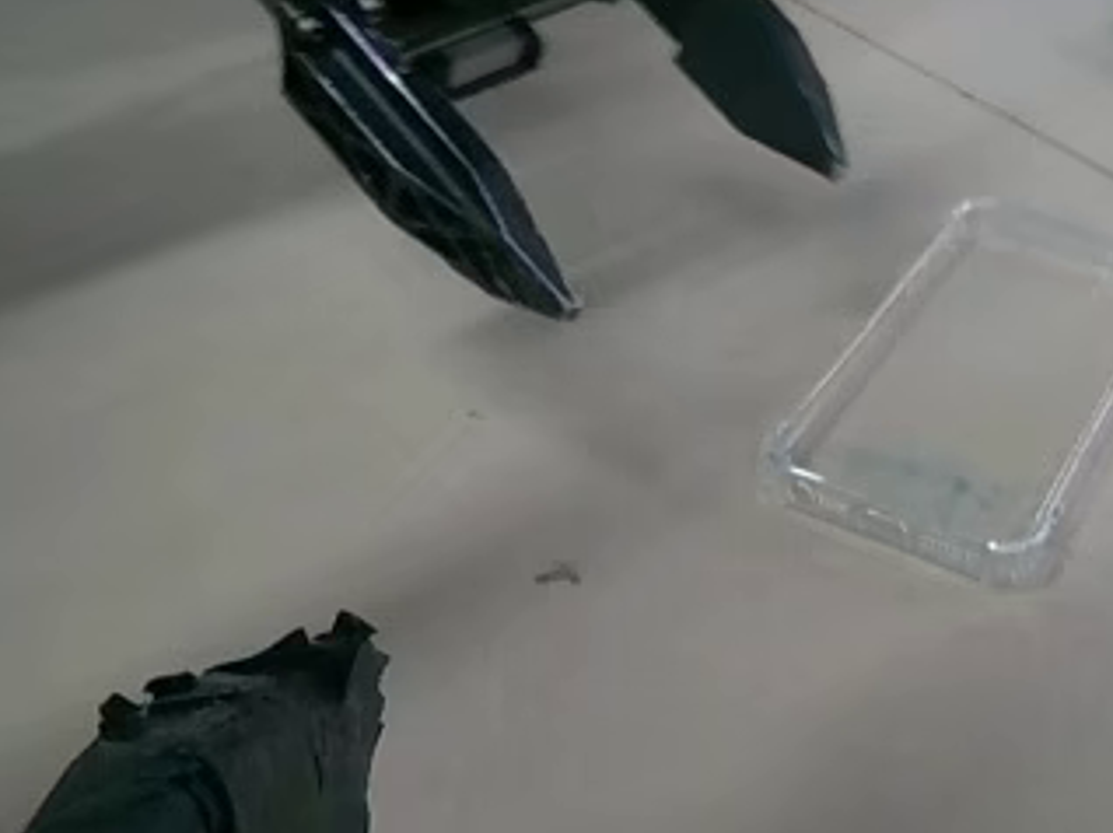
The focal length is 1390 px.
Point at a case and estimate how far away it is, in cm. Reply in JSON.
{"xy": [978, 390], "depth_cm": 29.6}
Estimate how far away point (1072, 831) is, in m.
0.221
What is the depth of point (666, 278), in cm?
32.4
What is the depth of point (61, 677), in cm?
24.3
